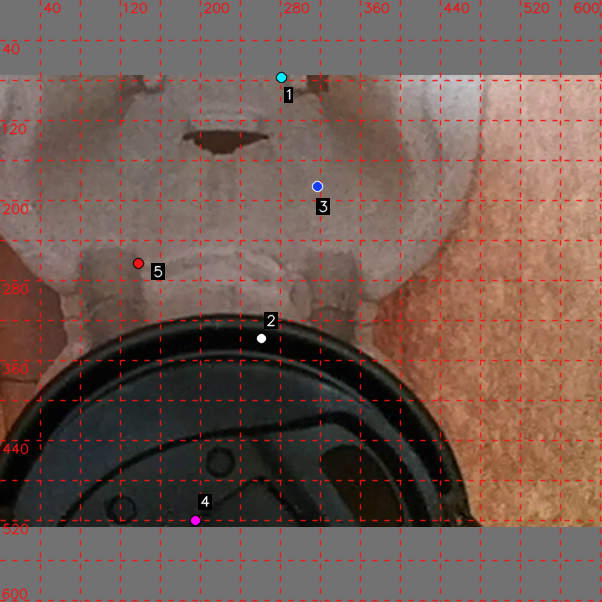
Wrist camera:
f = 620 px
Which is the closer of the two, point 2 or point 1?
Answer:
point 2
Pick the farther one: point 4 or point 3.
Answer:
point 3
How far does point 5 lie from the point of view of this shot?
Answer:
13.5 cm
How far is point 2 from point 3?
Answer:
6.4 cm
